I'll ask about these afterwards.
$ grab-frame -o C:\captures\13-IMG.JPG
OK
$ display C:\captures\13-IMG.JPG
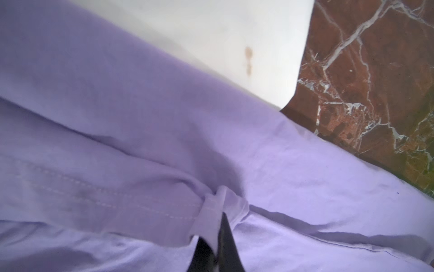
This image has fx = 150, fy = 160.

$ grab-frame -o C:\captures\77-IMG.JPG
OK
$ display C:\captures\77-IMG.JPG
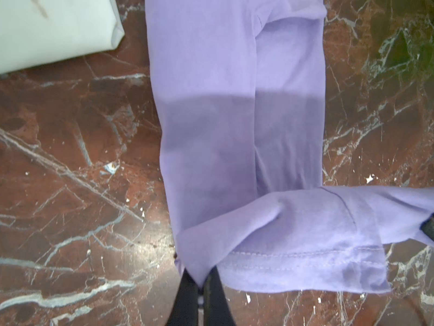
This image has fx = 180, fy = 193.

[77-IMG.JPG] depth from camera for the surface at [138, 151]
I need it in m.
0.167 m
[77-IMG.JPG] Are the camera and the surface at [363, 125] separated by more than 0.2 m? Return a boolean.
True
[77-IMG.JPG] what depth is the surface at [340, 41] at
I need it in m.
0.226 m
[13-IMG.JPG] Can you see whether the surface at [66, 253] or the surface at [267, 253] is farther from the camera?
The surface at [267, 253]
